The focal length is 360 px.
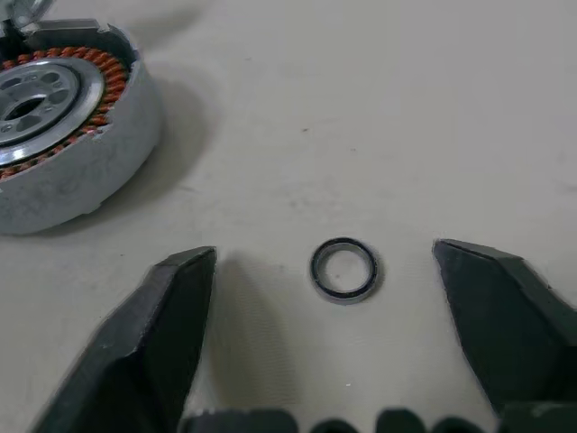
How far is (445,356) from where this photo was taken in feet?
0.30

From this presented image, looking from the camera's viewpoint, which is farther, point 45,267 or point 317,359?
point 45,267

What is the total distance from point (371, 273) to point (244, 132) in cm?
8.1

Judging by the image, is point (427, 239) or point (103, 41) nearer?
point (427, 239)

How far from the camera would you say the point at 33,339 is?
10.9cm

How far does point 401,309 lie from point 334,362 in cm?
2.5

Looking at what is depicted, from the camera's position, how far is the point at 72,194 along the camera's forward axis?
117 millimetres

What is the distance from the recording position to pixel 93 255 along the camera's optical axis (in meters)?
0.12

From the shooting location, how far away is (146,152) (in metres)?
0.13

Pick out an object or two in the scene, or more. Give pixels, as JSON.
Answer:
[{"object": "small loose ring", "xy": [343, 270]}]

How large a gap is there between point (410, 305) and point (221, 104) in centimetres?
11.7

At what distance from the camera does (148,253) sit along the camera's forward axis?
4.77 inches

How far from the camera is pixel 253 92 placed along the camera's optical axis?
164 mm

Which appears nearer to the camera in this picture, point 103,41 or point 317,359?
point 317,359

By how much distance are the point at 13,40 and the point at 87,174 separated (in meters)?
0.09

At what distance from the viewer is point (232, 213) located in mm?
127

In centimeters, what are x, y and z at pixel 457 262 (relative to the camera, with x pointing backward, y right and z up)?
(-8.7, 4.3, -1.2)

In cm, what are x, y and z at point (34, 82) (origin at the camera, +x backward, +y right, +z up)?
(-13.8, -9.8, 5.2)
